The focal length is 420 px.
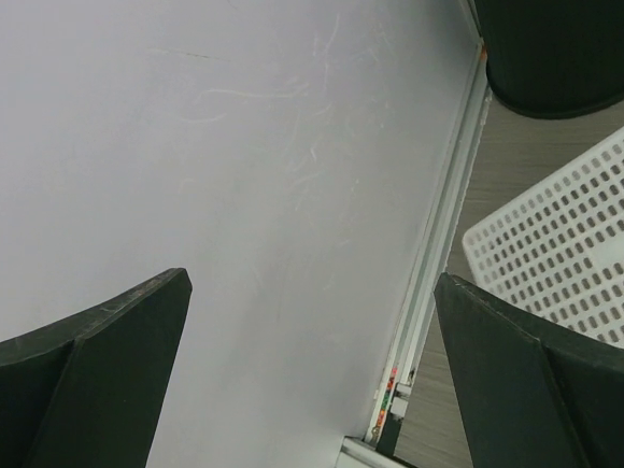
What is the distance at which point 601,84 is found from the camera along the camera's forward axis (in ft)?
1.709

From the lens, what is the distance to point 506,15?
1.555 feet

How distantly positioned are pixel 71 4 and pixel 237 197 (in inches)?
7.30

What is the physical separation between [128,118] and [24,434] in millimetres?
276

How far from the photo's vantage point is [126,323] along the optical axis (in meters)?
0.102

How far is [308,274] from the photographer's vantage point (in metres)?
0.476

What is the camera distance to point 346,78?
1.557ft

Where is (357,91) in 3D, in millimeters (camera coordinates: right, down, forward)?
(54, -167, 494)

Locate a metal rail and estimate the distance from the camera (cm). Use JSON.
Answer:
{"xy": [440, 211], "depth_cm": 65.5}

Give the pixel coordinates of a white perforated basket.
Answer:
(577, 249)

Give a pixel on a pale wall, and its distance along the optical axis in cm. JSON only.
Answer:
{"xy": [188, 131], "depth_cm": 34.0}

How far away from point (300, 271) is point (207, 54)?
23.7cm

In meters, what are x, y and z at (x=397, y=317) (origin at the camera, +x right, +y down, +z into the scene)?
(0.131, 0.128, 0.644)

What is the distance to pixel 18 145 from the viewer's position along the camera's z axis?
0.841ft

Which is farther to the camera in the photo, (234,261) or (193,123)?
(234,261)

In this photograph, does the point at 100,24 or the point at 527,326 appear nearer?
the point at 527,326

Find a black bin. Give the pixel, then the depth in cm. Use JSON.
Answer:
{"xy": [566, 34], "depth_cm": 46.2}

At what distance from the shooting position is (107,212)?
0.989 feet

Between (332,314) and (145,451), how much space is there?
1.360 feet

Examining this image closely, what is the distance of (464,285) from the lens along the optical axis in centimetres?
12.4

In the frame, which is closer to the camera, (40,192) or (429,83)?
(40,192)
